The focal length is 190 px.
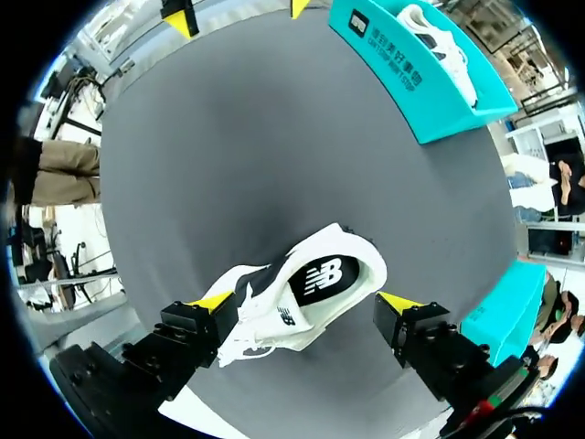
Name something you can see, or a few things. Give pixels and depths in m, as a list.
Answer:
- dark insole [320, 274]: 0.233 m
- white shoe [302, 297]: 0.234 m
- table [228, 156]: 0.263 m

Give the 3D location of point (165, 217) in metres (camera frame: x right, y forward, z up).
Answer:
(-0.236, 0.258, 0.013)

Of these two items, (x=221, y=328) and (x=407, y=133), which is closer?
(x=221, y=328)

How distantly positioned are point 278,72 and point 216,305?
14.30 inches

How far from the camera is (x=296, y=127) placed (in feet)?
0.88

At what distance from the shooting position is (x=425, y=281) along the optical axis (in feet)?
0.95

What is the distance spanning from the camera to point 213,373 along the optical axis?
26.8 cm

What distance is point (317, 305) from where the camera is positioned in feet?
0.73

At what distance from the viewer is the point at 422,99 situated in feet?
0.70

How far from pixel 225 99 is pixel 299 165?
7.35 inches

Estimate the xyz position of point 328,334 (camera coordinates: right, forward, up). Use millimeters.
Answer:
(36, 280, -180)

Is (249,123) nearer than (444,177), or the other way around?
(249,123)

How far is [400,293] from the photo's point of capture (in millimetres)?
286

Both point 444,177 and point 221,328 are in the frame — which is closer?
point 221,328

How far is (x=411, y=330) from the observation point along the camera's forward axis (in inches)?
2.43

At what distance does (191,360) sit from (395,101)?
1.358 ft

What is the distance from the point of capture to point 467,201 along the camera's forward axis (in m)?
0.29

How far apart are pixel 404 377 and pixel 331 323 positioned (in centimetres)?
26.7
